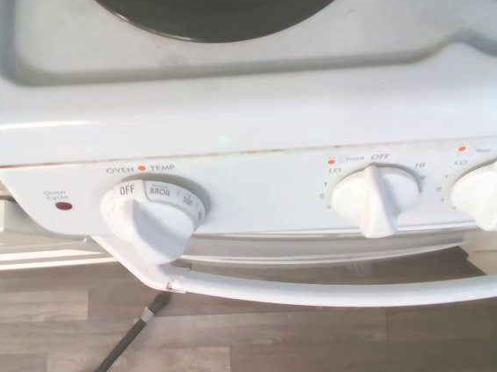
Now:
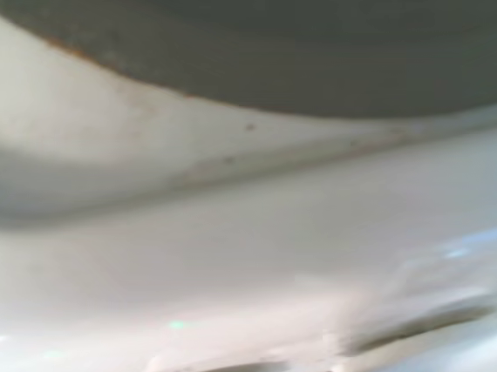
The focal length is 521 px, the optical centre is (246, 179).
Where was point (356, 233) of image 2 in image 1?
out of view
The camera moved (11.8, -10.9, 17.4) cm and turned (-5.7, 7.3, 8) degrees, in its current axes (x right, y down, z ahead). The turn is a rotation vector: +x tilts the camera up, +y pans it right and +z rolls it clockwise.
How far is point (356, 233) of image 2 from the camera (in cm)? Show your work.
Match in image 1: out of view, so can't triangulate
Estimated depth ≈ 9.7 cm
